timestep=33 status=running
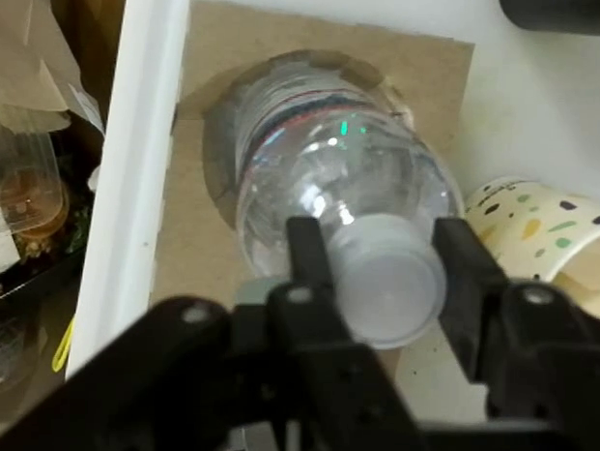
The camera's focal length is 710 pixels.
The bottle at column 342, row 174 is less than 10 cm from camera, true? No.
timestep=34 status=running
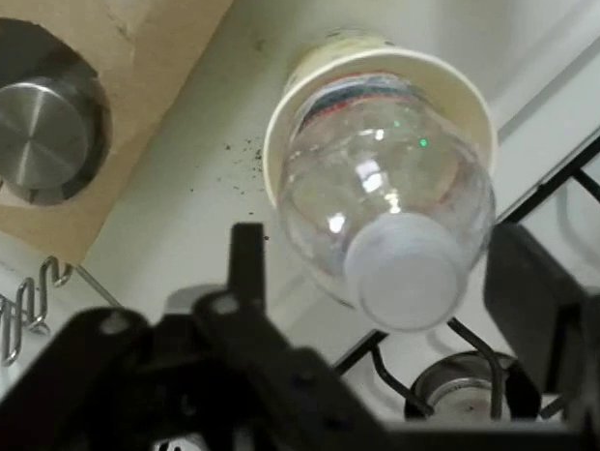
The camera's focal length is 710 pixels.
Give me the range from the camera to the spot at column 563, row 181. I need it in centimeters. Approx. 45.1 cm.
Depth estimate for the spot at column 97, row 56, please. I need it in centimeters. Approx. 27.4 cm.
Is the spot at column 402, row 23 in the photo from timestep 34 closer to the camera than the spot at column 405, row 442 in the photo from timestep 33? No.
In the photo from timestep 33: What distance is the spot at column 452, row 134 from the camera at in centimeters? Approx. 27.8 cm.
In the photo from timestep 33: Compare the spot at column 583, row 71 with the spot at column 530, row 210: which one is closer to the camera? The spot at column 530, row 210.
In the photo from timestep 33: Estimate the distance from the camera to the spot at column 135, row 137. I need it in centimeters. Approx. 34.2 cm.
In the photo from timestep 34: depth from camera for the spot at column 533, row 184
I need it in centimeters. Approx. 45.4 cm.
